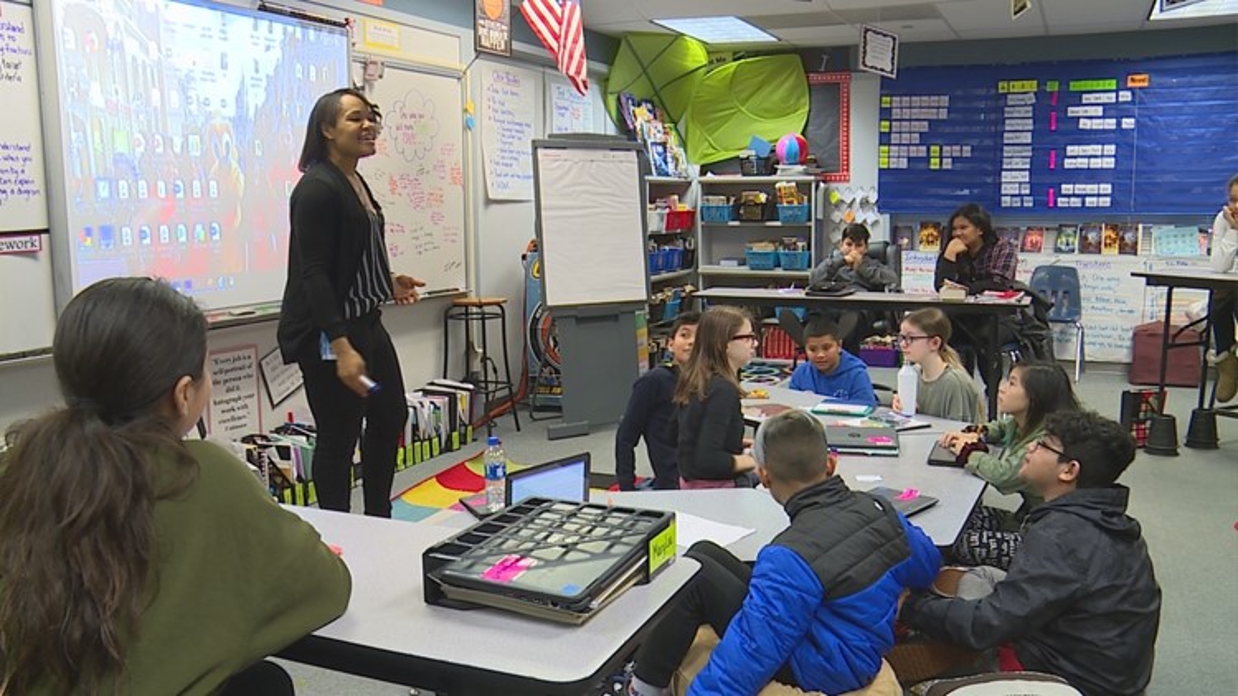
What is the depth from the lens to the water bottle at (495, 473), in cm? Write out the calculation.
Opposite edges: (493, 435), (496, 511)
Real size across the line of sight ~ 18.5 cm
Size in the image = sqrt((496 - 493)**2 + (511 - 435)**2) = 76 px
Focal length ~ 1040 px
Distance from the camera = focal length * real size / size in the image = 1040 * 18.5 / 76 = 253.2 cm
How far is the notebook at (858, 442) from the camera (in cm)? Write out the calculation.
Opposite edges: (826, 438), (899, 441)
Real size across the line of sight ~ 21.6 cm
Size in the image = sqrt((899 - 826)**2 + (441 - 438)**2) = 73 px
Distance from the camera = focal length * real size / size in the image = 1040 * 21.6 / 73 = 307.7 cm
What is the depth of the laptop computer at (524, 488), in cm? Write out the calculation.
Opposite edges: (460, 501), (589, 479)
Real size across the line of sight ~ 30.6 cm
Size in the image = sqrt((589 - 460)**2 + (501 - 479)**2) = 131 px
Distance from the camera = focal length * real size / size in the image = 1040 * 30.6 / 131 = 242.9 cm
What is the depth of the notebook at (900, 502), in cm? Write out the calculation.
Opposite edges: (868, 490), (938, 502)
Real size across the line of sight ~ 17.2 cm
Size in the image = sqrt((938 - 868)**2 + (502 - 490)**2) = 71 px
Distance from the camera = focal length * real size / size in the image = 1040 * 17.2 / 71 = 251.9 cm
